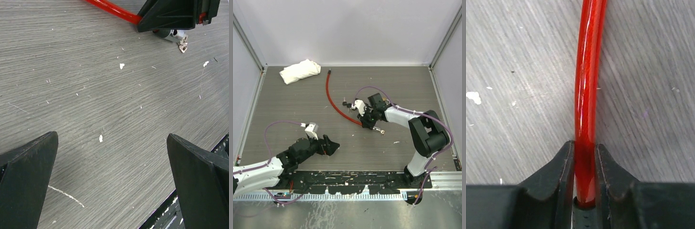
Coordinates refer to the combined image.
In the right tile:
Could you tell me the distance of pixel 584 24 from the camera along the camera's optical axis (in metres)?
0.129

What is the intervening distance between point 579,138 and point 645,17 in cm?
8.1

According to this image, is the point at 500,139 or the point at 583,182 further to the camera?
the point at 500,139

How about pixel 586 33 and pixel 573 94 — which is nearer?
pixel 586 33

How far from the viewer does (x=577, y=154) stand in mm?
136

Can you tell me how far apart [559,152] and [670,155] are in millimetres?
77

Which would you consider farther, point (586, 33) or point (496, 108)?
point (496, 108)

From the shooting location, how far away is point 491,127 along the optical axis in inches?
6.24

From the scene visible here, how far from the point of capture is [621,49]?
0.139 m

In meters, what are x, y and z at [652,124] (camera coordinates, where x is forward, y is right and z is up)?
(0.148, 0.047, -0.007)

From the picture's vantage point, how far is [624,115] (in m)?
0.148

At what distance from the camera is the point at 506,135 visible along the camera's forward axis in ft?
0.521

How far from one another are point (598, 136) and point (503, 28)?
0.294ft

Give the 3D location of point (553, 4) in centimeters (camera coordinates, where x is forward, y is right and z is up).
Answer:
(13.7, -1.6, 6.5)

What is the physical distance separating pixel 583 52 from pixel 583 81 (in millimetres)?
16

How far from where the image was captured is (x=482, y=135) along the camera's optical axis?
16.0 cm

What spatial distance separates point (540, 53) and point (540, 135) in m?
0.053

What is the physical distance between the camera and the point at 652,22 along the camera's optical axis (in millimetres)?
134

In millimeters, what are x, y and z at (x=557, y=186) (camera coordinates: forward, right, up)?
(77, -8, -24)

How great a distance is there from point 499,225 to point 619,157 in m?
0.130

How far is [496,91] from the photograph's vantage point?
15.2cm
